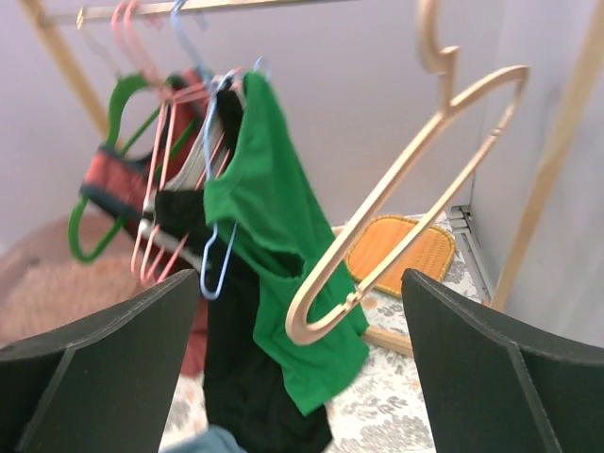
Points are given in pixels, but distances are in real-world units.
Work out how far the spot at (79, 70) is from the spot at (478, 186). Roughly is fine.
76 centimeters
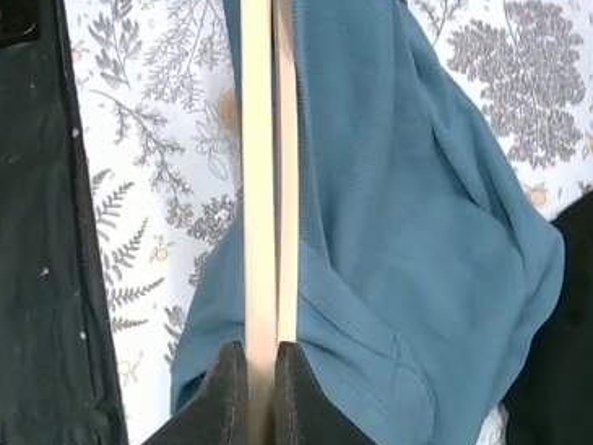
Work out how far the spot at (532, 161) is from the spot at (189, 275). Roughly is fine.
22 centimeters
